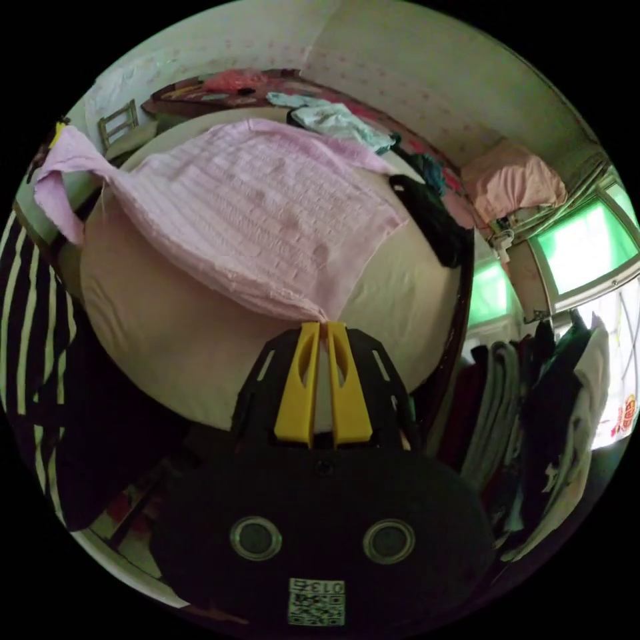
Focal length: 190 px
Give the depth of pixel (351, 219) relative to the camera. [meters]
It's about 0.294 meters away.
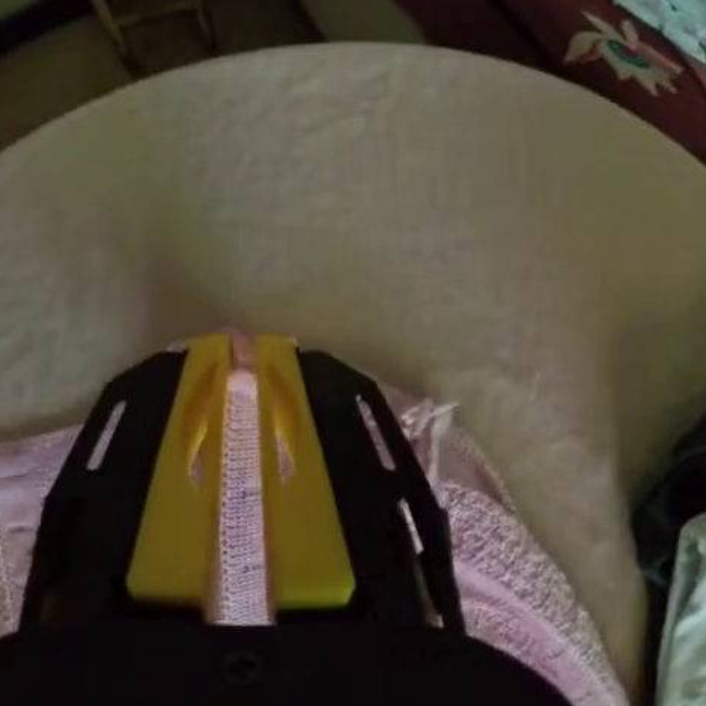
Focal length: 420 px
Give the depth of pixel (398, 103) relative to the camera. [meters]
It's about 0.198 meters away.
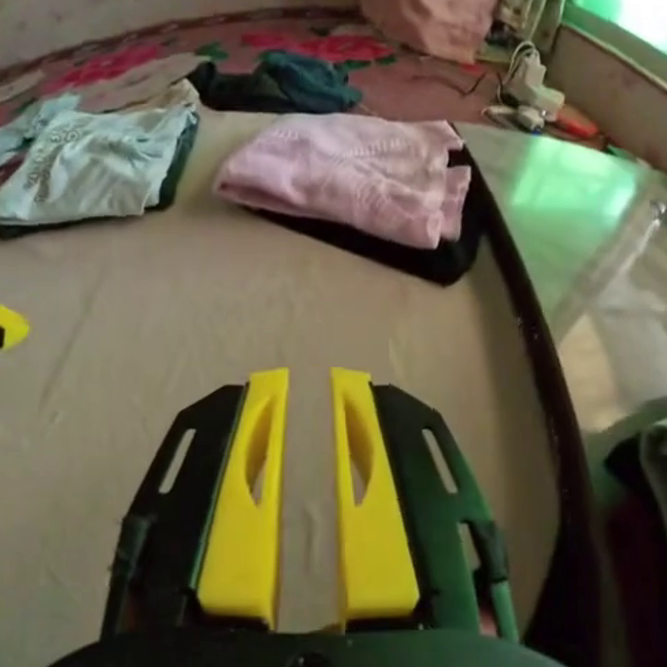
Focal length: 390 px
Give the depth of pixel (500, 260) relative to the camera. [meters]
It's about 0.387 meters away.
